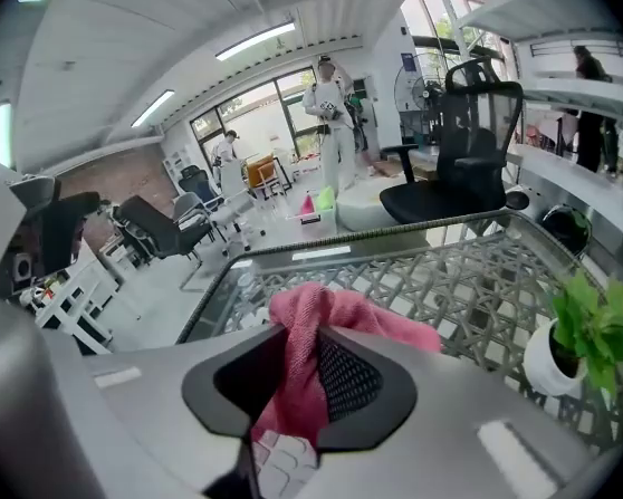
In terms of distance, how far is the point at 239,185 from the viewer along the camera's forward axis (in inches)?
62.41

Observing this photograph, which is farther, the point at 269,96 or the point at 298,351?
the point at 269,96

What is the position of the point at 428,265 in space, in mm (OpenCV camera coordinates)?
(167, 23, 216)

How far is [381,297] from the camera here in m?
0.202

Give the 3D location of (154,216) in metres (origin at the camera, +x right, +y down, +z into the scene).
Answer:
(-1.168, -0.242, 0.947)

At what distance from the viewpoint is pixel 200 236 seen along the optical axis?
1.297 m

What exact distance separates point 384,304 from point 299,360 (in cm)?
14.2

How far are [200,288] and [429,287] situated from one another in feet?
5.742

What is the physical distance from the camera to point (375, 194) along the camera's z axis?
5.034ft

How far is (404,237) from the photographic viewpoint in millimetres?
268

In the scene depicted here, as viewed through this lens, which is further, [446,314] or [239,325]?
[239,325]

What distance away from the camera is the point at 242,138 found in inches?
138.07

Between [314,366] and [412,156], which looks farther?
[412,156]

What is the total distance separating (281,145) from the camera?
140.93 inches

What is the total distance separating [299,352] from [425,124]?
15.277ft

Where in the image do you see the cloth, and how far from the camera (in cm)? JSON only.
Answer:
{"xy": [300, 355], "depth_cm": 9.0}

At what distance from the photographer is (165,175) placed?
3.563 metres

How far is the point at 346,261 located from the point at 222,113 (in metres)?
4.980
